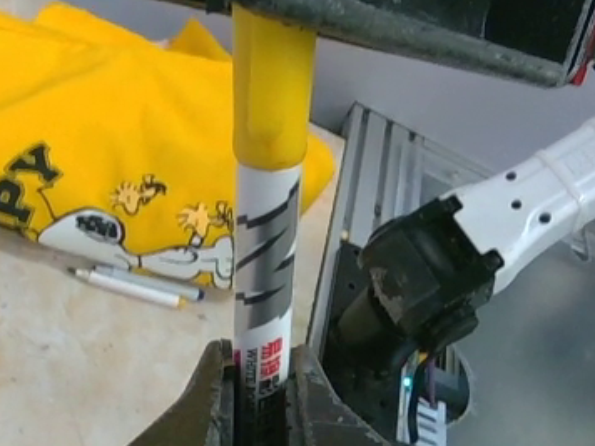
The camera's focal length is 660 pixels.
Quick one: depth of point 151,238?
That's 17.7in.
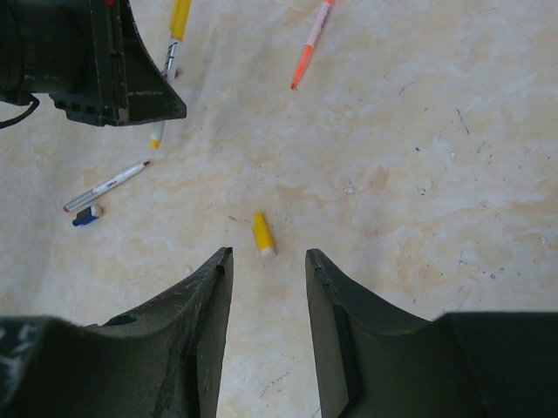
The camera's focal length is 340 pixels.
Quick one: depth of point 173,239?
That's 13.8in.
